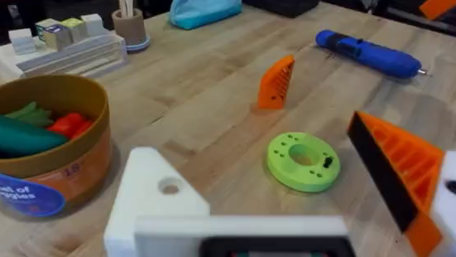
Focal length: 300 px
Which is nearer to the camera, would you say: the blue screwdriver or the terracotta bucket?
the terracotta bucket
For a 60 millimeters opening, is the blue screwdriver narrow enough? Answer yes or no.
yes
